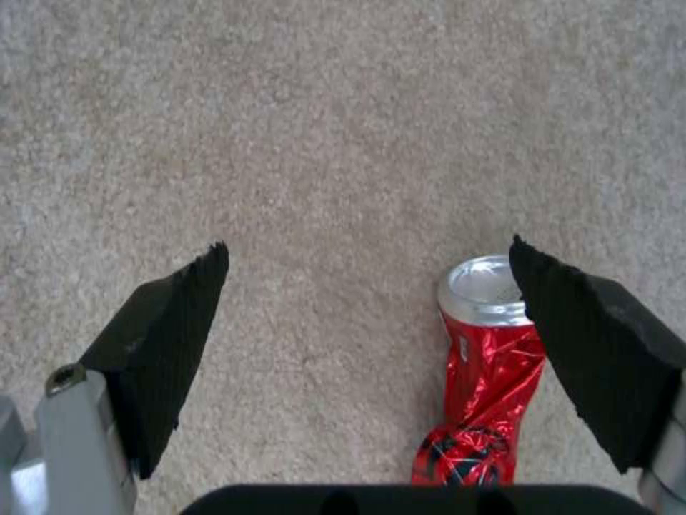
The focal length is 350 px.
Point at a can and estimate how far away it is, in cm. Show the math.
Position in the image: (482, 365)
Edge pixels: (445, 367), (539, 381)
Span in pixels = √((539 − 445)² + (381 − 367)²) = 95 px
True span ≈ 4.6 cm
Depth = focal length × true span ÷ span in pixels = 350 × 4.6 ÷ 95 = 16.9 cm
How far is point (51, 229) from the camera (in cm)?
14.9
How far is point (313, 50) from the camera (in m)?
0.169
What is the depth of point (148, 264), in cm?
15.9
